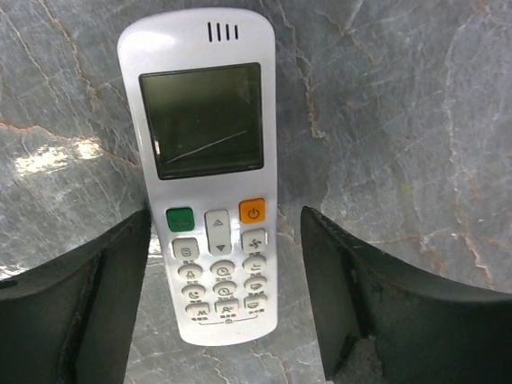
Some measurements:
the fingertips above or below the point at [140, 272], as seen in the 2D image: above
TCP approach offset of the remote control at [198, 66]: 9 millimeters
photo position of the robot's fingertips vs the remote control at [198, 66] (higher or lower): lower
